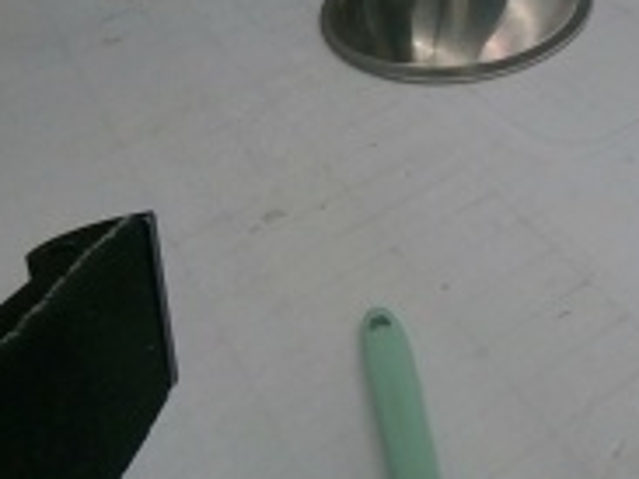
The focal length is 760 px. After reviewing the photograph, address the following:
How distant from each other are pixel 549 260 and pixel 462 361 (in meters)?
0.053

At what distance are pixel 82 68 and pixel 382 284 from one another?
23.7 cm

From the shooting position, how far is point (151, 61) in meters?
0.423

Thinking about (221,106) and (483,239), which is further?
(221,106)

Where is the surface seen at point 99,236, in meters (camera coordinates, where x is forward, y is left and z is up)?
(0.089, 0.024, 0.001)

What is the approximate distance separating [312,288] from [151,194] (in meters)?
0.098

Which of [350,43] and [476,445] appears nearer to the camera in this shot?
[476,445]

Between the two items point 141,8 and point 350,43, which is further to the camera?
point 141,8

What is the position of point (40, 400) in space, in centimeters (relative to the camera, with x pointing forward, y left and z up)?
(7.4, 2.5, -1.4)

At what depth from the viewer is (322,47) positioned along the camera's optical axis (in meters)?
0.400

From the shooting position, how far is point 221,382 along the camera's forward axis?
27.1cm

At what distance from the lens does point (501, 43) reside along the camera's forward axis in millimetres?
364

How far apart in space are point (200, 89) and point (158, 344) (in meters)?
0.314

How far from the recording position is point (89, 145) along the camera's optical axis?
15.02 inches

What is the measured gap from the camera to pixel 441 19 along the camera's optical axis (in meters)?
0.384

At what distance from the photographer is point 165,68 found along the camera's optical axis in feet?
1.362

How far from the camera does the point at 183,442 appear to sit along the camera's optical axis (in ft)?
0.846

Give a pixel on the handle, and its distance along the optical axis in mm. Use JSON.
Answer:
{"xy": [417, 466], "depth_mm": 228}
